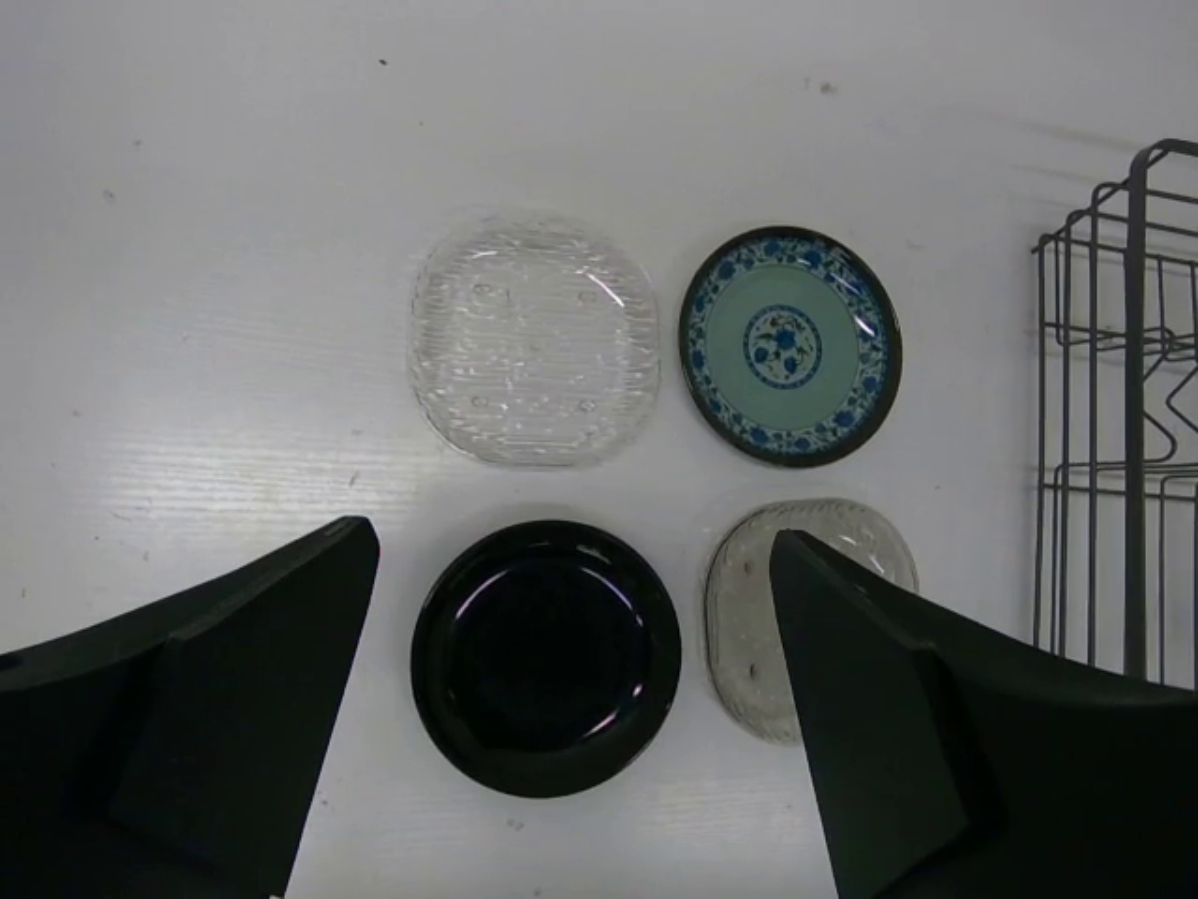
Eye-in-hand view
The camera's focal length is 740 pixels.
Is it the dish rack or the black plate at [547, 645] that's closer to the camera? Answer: black plate
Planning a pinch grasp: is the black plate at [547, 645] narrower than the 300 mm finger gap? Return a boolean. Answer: True
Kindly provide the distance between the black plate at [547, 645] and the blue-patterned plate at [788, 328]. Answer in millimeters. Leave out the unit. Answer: 244
